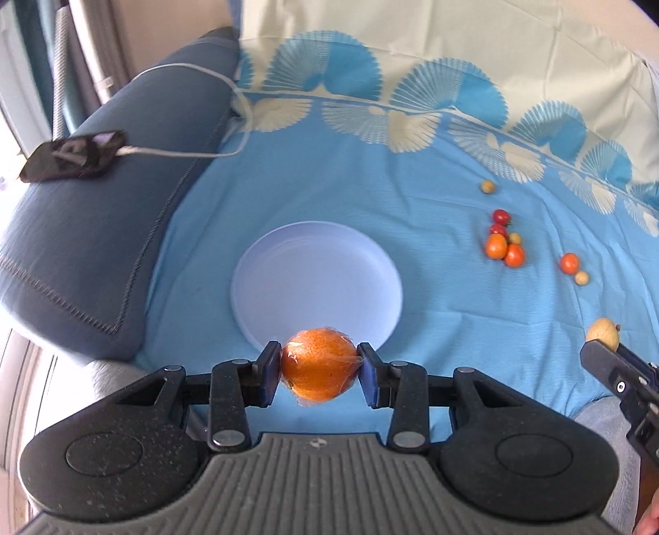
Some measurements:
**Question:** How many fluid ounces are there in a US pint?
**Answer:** There are 16 US fluid ounces in one US pint.

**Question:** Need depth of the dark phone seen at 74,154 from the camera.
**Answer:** approx. 25.8 centimeters

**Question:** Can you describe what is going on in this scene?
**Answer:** A black gripper is holding a round orange item in clear wrapping above a blue cloth. An empty plate lies on the cloth, with small red, orange and yellowish fruits scattered to its right. On the left there is a dark blue padded armrest with a dark device and a white cable on it.

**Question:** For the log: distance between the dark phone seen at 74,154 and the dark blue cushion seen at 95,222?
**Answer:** approx. 10.5 centimeters

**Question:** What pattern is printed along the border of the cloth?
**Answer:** Seashell or fan shapes

